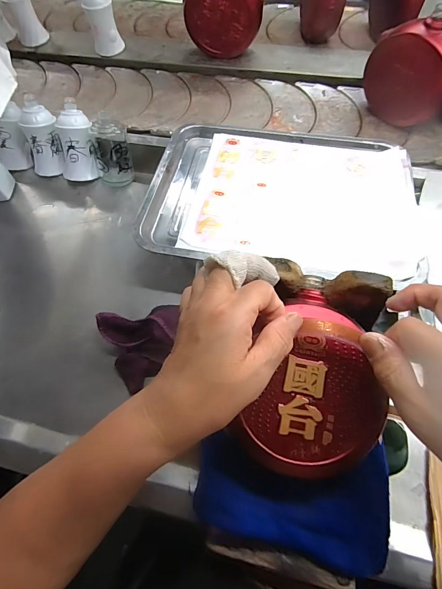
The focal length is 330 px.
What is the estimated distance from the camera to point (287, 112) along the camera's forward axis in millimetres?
562

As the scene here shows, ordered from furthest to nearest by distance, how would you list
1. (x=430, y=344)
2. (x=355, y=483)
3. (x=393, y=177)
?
(x=393, y=177)
(x=355, y=483)
(x=430, y=344)

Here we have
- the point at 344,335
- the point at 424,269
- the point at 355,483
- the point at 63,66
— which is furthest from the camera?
the point at 63,66

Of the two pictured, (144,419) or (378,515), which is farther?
(378,515)

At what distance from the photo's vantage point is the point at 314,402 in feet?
0.870

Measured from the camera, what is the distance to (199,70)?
61.3cm

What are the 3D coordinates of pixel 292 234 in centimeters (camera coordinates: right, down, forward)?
(9.3, -7.9, 42.3)

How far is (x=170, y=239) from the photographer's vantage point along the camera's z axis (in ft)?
1.344

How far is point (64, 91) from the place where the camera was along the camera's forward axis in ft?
2.002

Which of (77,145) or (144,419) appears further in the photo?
(77,145)

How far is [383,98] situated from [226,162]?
28.8 centimetres

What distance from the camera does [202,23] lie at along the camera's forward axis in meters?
0.551

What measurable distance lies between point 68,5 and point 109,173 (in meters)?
0.624

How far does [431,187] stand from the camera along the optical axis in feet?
1.554

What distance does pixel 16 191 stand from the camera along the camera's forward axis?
0.544 metres

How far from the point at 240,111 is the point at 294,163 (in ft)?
0.594

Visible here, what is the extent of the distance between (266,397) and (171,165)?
1.143ft

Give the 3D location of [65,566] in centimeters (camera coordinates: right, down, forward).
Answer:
(-10.7, 18.5, 23.9)

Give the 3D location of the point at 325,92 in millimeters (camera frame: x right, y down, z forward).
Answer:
(190, -371, 578)

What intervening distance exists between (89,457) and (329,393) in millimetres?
178

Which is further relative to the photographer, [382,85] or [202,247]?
[382,85]

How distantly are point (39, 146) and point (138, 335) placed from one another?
0.372 m

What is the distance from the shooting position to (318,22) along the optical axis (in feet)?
1.959
